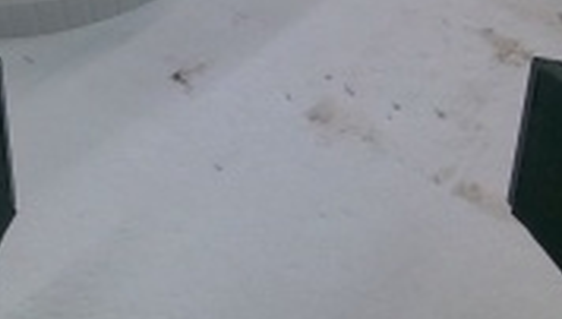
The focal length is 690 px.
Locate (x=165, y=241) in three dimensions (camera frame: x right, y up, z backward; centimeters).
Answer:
(-3.3, -2.3, -19.6)

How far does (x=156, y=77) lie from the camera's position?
242 millimetres

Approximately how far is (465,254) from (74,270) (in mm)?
108

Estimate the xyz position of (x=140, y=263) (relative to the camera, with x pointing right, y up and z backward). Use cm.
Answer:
(-3.9, -2.9, -19.1)

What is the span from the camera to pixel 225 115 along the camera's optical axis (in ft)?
0.755

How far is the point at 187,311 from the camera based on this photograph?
182 mm

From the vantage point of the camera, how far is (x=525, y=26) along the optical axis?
10.47 inches

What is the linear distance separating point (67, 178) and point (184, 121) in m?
0.043

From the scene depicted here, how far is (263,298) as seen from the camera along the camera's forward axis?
0.186 meters

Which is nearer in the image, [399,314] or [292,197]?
[399,314]

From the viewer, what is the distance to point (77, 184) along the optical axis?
208mm

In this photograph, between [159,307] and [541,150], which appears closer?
[541,150]

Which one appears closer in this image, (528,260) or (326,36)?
(528,260)

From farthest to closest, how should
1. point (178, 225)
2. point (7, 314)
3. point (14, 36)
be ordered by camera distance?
point (14, 36)
point (178, 225)
point (7, 314)

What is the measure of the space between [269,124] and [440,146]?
5.4 centimetres

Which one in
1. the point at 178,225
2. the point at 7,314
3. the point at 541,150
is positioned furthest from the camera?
the point at 178,225

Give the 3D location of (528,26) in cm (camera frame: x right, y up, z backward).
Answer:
(9.2, 5.0, -26.6)

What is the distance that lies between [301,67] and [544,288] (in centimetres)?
10.5

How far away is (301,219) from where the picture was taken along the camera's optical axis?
203mm

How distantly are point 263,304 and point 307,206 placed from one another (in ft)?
0.114

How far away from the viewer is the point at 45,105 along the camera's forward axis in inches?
9.08

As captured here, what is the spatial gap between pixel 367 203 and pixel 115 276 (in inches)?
2.98

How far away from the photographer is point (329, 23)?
26.4cm
